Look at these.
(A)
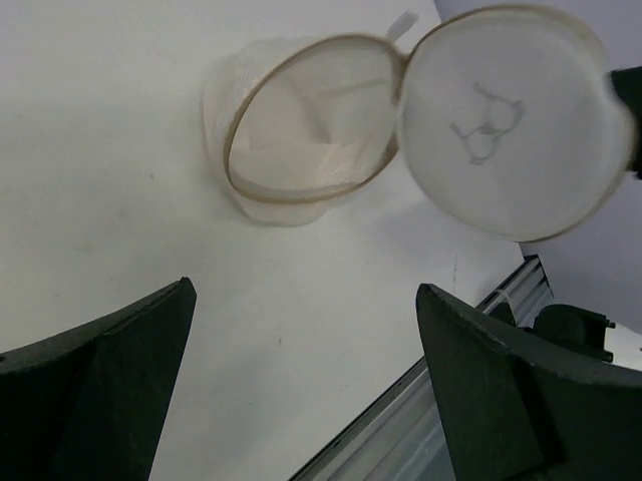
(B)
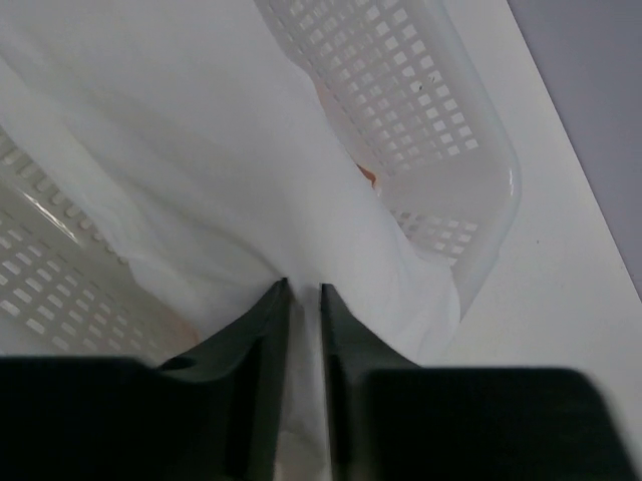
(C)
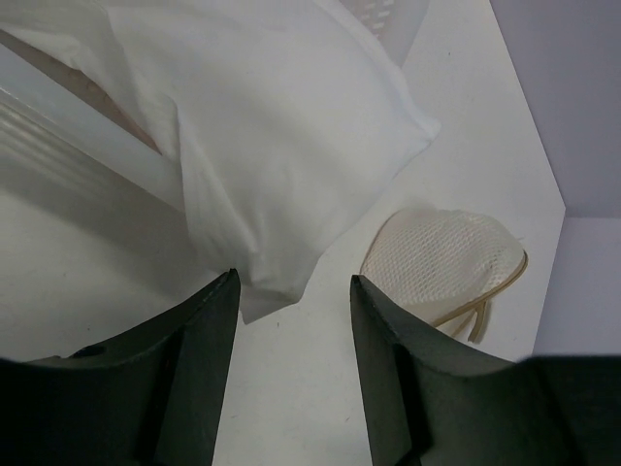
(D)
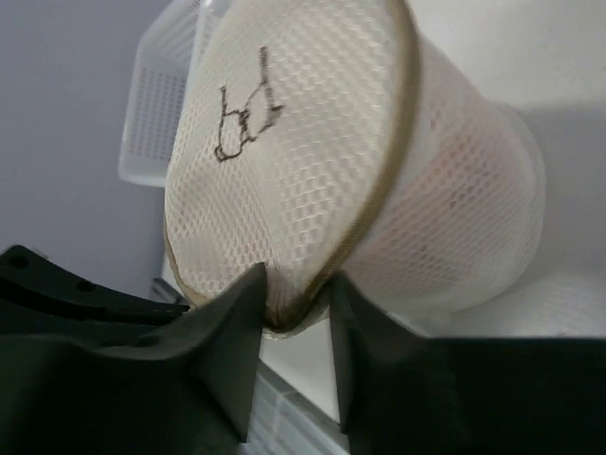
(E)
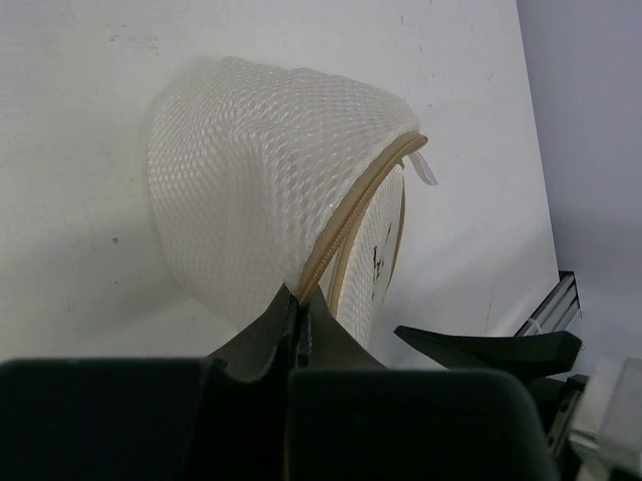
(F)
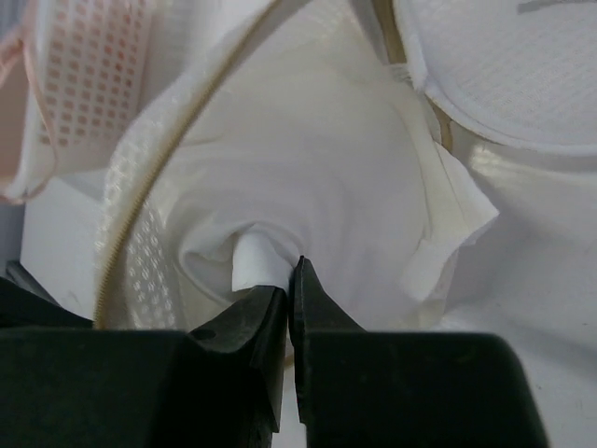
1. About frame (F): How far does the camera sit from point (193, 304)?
13.8 cm
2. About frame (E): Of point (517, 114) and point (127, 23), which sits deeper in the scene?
point (517, 114)
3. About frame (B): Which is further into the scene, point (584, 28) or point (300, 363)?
point (584, 28)
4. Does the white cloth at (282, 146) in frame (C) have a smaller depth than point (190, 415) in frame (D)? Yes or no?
no
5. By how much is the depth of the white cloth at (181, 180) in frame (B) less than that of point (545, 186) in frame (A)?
8.2 cm
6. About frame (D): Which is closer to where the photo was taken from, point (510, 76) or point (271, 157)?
point (271, 157)
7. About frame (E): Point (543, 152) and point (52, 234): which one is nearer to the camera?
point (52, 234)
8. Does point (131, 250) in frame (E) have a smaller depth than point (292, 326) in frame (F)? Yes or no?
no
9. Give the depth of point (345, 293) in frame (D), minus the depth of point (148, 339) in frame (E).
-11.4 cm
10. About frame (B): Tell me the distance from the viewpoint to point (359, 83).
27.7 cm
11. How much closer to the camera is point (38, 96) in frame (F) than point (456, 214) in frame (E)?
17.4 cm
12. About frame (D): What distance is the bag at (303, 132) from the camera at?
13.1 cm
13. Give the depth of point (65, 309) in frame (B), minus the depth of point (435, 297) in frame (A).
8.8 cm
